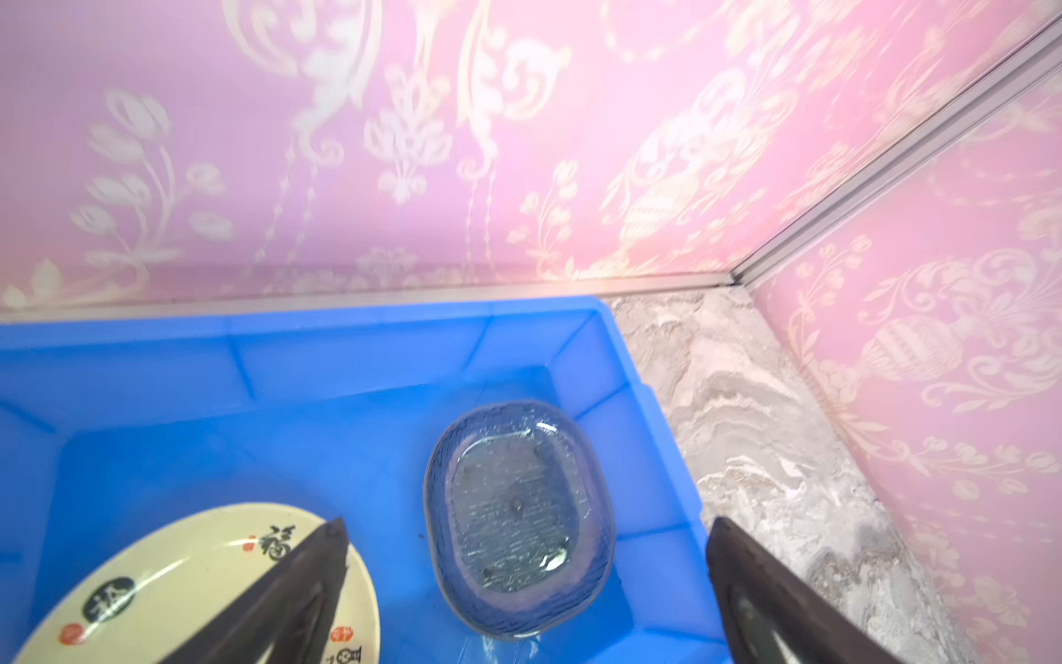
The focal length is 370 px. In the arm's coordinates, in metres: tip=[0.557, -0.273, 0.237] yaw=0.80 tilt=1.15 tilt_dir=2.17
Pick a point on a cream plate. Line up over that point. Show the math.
Cream plate: pixel (167, 584)
Spot straight below the gripper: (403, 587)
Error right in the image ≈ -0.121 m
Error up in the image ≈ -0.002 m
Image right, in the arm's axes = (cos(yaw), sin(yaw)) = (cos(0.80), sin(0.80)) = (0.697, 0.717)
Image up, in the arm's axes = (-sin(yaw), cos(yaw)) = (-0.717, 0.697)
Move = error right × image right + error up × image up = -0.121 × (0.697, 0.717) + (-0.002) × (-0.717, 0.697) = (-0.083, -0.088) m
Target = tip + move = (0.557, -0.273) + (-0.083, -0.088) = (0.474, -0.361) m
Length of the move = √((-0.083)² + (-0.088)²) = 0.121 m
Lined up before the move (within 0.02 m)? 0.121 ≥ 0.02, so no
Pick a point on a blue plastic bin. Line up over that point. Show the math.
Blue plastic bin: pixel (160, 420)
Spot straight below the gripper: (403, 587)
Error right in the image ≈ -0.163 m
Error up in the image ≈ 0.077 m
Image right, in the arm's axes = (cos(yaw), sin(yaw)) = (cos(0.80), sin(0.80)) = (0.697, 0.717)
Image up, in the arm's axes = (-sin(yaw), cos(yaw)) = (-0.717, 0.697)
Move = error right × image right + error up × image up = -0.163 × (0.697, 0.717) + 0.077 × (-0.717, 0.697) = (-0.169, -0.063) m
Target = tip + move = (0.557, -0.273) + (-0.169, -0.063) = (0.388, -0.336) m
Length of the move = √((-0.169)² + (-0.063)²) = 0.180 m
Lined up before the move (within 0.02 m)? 0.180 ≥ 0.02, so no
